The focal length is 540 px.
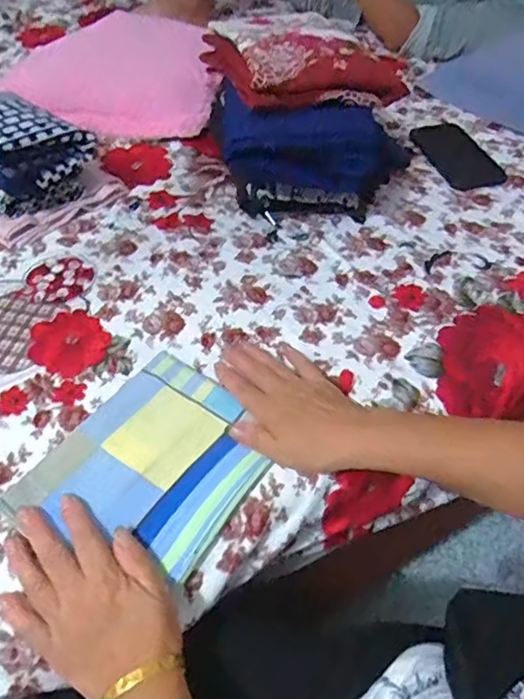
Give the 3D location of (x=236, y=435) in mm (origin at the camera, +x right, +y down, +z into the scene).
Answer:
(-22, 72, 451)

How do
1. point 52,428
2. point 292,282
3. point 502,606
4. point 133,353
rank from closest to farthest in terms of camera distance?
point 502,606 < point 52,428 < point 133,353 < point 292,282

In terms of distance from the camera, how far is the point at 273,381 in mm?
464

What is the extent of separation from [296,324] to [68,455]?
9.84 inches

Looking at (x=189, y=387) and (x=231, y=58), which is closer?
(x=189, y=387)

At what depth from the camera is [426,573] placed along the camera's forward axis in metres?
0.831

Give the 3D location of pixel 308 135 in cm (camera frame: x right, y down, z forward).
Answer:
(4.7, -21.8, 54.9)

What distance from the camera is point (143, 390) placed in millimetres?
481

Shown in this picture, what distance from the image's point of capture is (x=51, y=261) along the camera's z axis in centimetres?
61.4

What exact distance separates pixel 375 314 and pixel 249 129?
239mm

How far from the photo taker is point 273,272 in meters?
0.603

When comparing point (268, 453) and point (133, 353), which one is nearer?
point (268, 453)

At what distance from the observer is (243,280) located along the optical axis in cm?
59.5

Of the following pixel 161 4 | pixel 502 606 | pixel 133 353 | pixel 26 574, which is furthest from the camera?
pixel 161 4

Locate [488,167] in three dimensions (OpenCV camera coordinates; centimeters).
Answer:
(31.0, -24.9, 73.6)

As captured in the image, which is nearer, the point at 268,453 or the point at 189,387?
the point at 268,453

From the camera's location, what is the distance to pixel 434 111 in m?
0.828

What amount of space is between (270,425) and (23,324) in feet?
0.936

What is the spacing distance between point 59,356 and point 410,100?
26.77 inches

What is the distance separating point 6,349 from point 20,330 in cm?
2.6

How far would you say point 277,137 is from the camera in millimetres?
558

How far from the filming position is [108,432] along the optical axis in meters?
0.455

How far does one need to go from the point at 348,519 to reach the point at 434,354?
174mm
